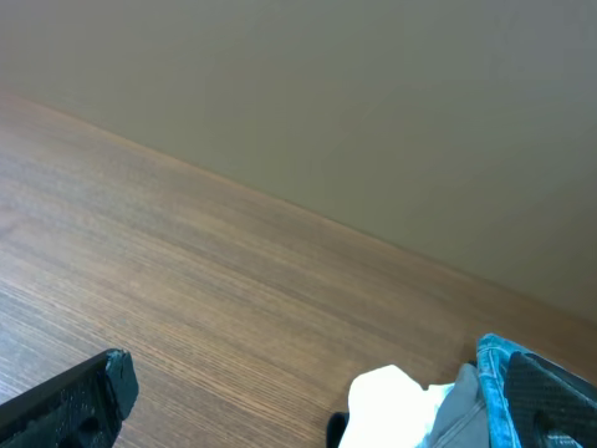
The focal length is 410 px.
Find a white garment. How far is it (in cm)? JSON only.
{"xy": [392, 408], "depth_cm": 31.5}
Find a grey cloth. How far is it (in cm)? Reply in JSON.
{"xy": [462, 417], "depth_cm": 31.3}
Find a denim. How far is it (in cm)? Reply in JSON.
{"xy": [496, 349], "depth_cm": 40.6}
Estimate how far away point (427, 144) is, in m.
0.563
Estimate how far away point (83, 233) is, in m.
0.422
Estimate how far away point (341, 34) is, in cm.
53.7
